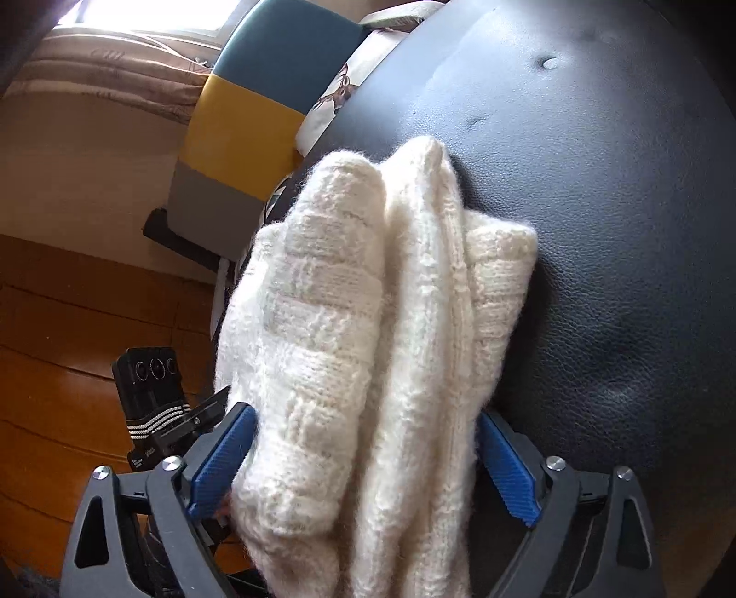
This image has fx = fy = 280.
Input: I want to know how far pixel (x=417, y=448) is from the camera.
Output: 8.9 centimeters
Input: When you look at this photo, can you tell me which of the two, pixel (x=528, y=117) or pixel (x=586, y=422), is positioned farther away from the camera that took it?
Output: pixel (x=528, y=117)
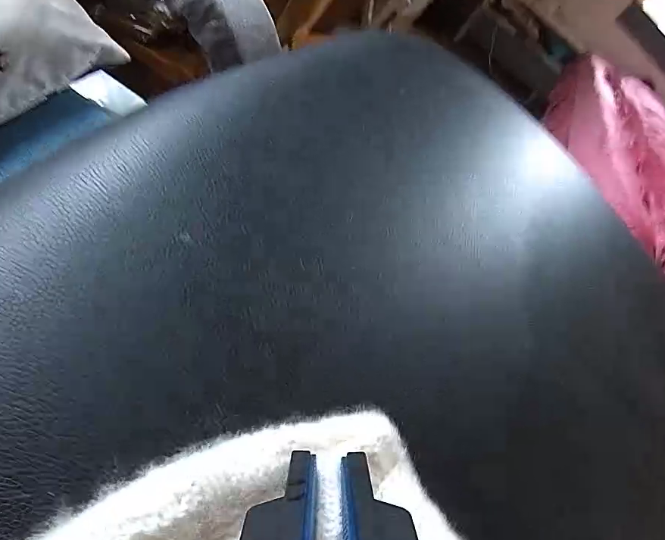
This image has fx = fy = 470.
Input: I want to know how far pixel (x=157, y=525) is from the camera.
Output: 9.1 centimeters
Input: When you look at this photo, can you tell me which of the two, pixel (x=320, y=314) or pixel (x=287, y=171), is positioned farther away from the camera that took it?
Output: pixel (x=287, y=171)
